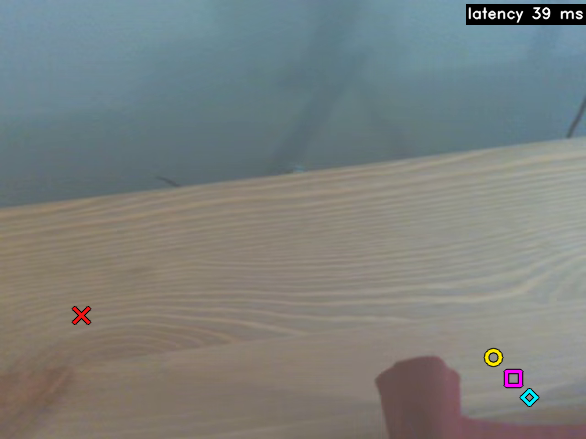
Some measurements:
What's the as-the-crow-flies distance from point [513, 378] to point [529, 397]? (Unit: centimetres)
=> 1.1 cm
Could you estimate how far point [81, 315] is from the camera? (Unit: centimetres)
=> That's 28.3 cm.
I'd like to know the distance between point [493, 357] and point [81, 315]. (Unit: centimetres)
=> I get 20.2 cm.
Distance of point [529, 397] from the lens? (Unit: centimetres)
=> It's 26.4 cm away.
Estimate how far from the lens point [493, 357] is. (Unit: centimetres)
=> Depth: 27.2 cm.
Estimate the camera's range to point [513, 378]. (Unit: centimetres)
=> Roughly 26.8 cm from the viewpoint.
